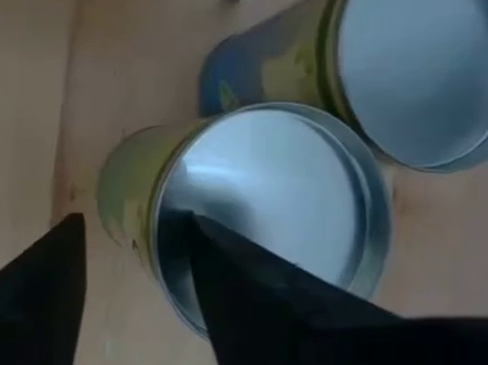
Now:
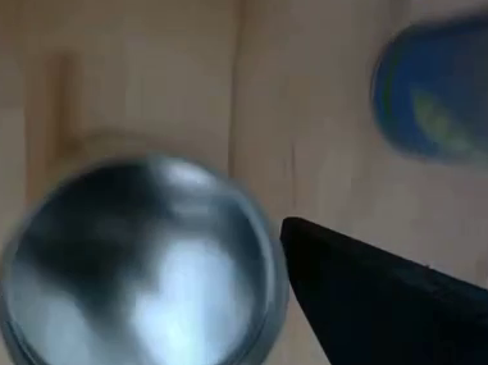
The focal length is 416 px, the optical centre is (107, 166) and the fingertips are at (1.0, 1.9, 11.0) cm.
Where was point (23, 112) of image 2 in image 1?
out of view
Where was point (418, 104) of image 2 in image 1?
[222, 95]
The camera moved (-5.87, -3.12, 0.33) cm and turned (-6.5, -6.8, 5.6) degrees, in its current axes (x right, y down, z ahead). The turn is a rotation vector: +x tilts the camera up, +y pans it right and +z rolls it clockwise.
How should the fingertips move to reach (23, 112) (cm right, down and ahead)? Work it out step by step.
Match in image 1: out of view, so can't triangulate
Estimated depth ≈ 18.5 cm
Right of the camera = (x - centre x) * depth / focal length = (23 - 107) * 18.5 / 416 = -3.7 cm
Down from the camera = (y - centre y) * depth / focal length = (112 - 166) * 18.5 / 416 = -2.4 cm
From the fingertips = (right, down, depth) - fingertips = (-3.7, -2.4, 18.5) - (1.0, 1.9, 11.0) = (-4.7, -4.3, 7.5) cm
Between the fingers? no
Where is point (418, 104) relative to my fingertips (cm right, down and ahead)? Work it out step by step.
Match in image 1: (222, 95)
Lens distortion: small
Without the rotation = (222, 95) rotated by (6.5, 6.8, -5.6) degrees = (271, 27)
Parallax in x = 271 - 418 = -147 px
Pixels from centre = 271 - 107 = 164 px
Depth = (focal length * move right - pixels from centre * move ahead) / parallax = (416 * (-5.87) - 164 * 0.33) / (-147) = (-2441.92 - 54.12) / (-147) = -2496.04 / (-147) = 17.0 cm
Right of the camera ≈ 12.9 cm
Down from the camera ≈ -2.6 cm
From the fingertips = (right, down, depth) - fingertips = (12.9, -2.6, 17.0) - (1.0, 1.9, 11.0) = (11.9, -4.5, 6.0) cm
Between the fingers? no
